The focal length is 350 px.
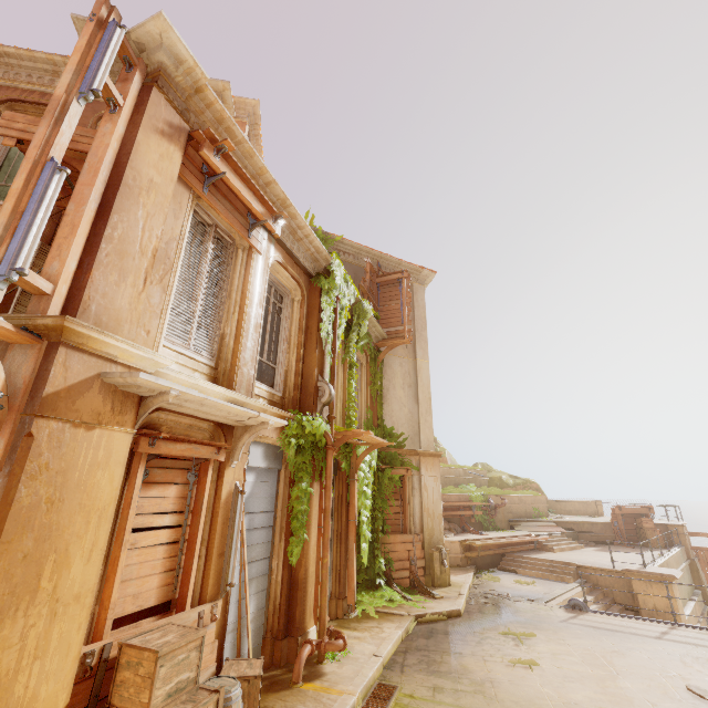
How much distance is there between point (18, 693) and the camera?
2.89 m

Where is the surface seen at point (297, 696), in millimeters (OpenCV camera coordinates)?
(-897, 5391, 5574)

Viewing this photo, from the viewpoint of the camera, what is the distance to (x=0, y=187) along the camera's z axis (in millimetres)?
8281

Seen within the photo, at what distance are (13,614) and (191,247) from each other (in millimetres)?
5282

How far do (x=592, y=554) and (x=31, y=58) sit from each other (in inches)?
1072

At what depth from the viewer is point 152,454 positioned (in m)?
4.64

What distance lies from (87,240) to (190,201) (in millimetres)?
2116

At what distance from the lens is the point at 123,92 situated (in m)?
4.71

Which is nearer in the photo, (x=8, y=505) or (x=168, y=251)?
(x=8, y=505)

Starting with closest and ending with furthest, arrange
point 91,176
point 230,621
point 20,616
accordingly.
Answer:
point 20,616
point 91,176
point 230,621

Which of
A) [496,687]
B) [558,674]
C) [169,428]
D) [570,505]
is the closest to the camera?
[169,428]

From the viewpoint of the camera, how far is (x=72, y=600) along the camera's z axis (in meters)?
3.32

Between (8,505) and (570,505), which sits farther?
(570,505)

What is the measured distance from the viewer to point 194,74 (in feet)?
17.6

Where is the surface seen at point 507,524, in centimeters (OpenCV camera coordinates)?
(917, 1023, 2119)

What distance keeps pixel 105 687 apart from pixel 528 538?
743 inches

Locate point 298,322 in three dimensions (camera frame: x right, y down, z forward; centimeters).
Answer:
(-142, -80, 898)

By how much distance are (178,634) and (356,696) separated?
346 centimetres

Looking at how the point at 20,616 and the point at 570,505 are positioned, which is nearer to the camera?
the point at 20,616

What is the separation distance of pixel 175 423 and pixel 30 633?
8.39 ft

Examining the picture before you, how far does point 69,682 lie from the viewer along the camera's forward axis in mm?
3225

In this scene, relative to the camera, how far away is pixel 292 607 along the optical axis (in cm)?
700

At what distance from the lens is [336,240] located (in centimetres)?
1448
